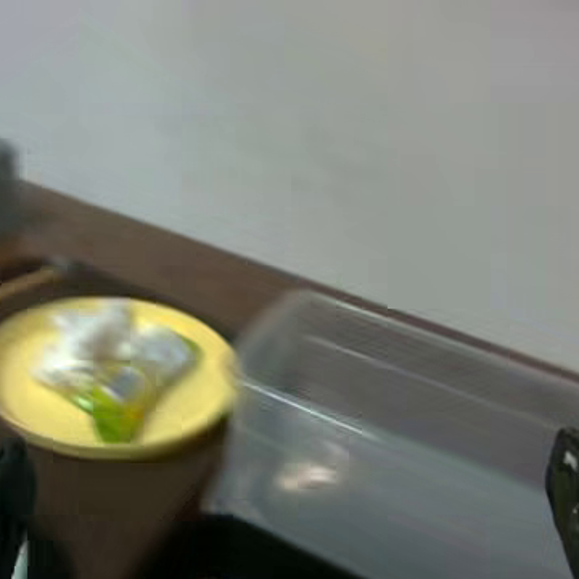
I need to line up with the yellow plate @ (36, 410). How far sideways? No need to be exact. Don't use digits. left by seventeen centimetres
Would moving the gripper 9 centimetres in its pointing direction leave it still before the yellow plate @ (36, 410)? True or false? true
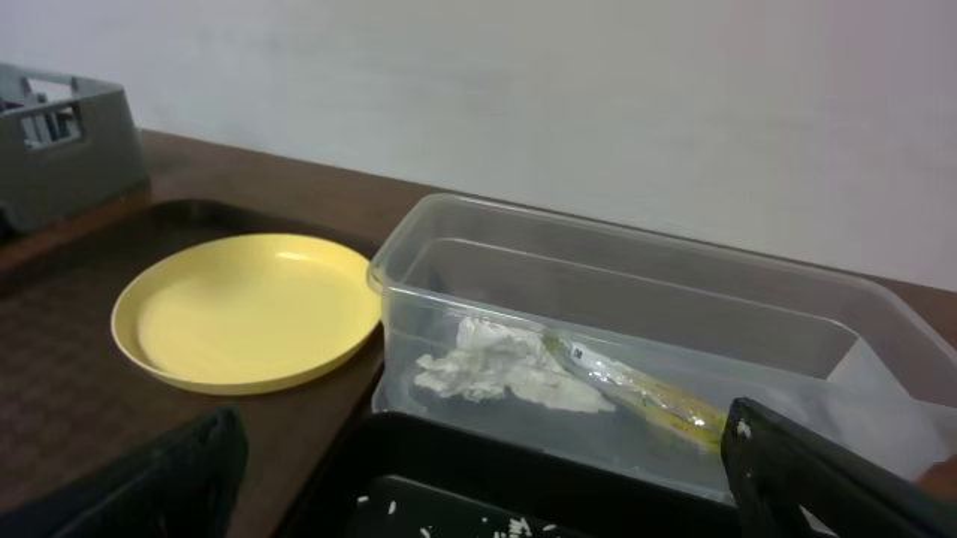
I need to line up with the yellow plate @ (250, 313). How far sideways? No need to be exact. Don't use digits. left by seventeen centimetres
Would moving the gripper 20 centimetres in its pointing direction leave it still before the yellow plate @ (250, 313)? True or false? true
